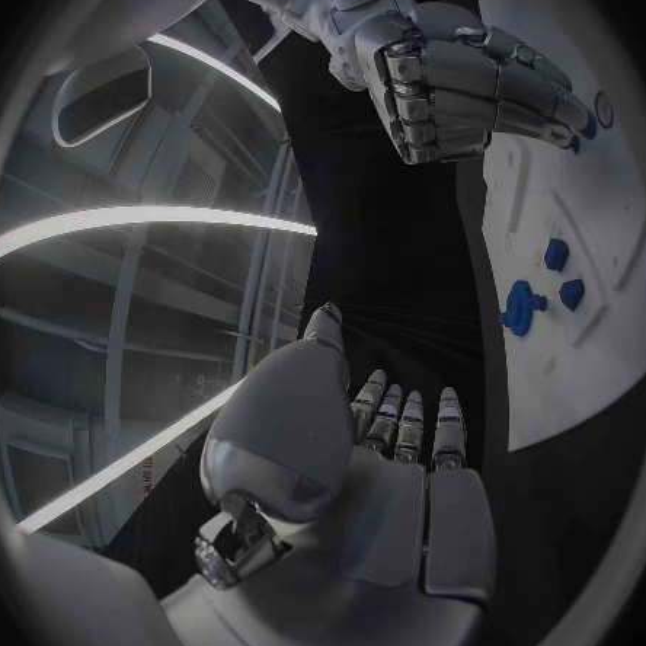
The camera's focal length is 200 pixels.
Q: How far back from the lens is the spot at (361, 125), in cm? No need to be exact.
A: 114 cm
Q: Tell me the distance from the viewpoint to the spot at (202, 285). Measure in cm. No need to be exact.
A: 234 cm
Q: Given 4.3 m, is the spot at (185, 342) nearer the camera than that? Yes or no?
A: yes
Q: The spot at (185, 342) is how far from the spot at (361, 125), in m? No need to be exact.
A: 2.69 m
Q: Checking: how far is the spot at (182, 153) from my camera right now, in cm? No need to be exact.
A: 191 cm
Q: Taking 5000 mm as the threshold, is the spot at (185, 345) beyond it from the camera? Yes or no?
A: no
